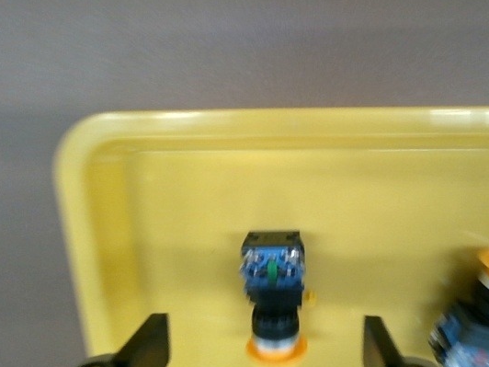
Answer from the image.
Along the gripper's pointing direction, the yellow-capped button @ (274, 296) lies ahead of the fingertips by 0.04 m.
